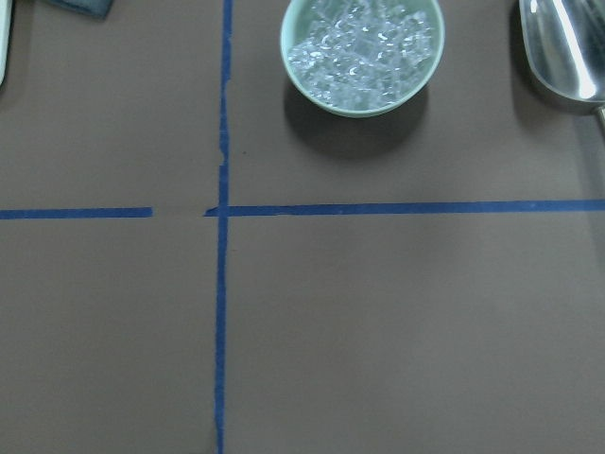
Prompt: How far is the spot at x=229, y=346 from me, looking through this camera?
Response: 16.1 inches from the camera.

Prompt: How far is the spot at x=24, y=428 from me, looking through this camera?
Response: 16.8 inches from the camera.

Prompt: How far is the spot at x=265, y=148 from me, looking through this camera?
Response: 16.7 inches from the camera.

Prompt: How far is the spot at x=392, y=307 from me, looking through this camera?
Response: 15.5 inches from the camera.

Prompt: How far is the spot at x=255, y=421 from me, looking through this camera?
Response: 15.7 inches from the camera.

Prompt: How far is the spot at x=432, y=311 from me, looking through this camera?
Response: 15.3 inches from the camera.

